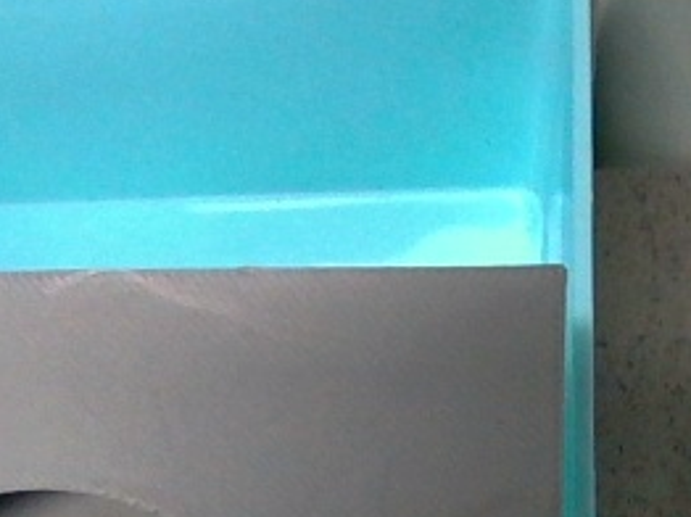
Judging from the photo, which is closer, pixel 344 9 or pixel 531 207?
pixel 344 9

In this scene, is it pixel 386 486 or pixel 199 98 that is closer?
pixel 386 486

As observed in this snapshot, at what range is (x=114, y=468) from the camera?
87 millimetres

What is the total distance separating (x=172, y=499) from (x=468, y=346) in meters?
0.028

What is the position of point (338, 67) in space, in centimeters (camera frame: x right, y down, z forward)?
(-0.2, -5.5, 31.9)

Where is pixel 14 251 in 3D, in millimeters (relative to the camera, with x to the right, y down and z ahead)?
(-120, -2, 381)

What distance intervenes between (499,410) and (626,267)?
26.6cm

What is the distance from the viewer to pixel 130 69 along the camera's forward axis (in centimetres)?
32.8

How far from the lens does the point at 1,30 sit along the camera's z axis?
321mm

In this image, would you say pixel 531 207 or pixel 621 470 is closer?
pixel 621 470

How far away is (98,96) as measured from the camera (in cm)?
33.9

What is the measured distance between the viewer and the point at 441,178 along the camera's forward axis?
0.355m

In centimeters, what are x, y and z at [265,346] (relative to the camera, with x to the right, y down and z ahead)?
(-0.7, 0.7, 8.5)

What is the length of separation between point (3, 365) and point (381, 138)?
260mm

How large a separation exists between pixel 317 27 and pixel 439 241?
0.276 feet

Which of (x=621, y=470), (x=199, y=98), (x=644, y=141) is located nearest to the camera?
(x=621, y=470)

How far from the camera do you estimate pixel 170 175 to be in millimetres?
367

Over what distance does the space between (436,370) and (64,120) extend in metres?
0.290

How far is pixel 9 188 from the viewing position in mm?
383

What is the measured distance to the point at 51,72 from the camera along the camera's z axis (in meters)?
0.333

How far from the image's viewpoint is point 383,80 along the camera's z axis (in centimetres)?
32.1

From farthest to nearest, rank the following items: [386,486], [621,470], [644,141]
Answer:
1. [644,141]
2. [621,470]
3. [386,486]

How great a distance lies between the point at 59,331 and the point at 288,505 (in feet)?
0.081
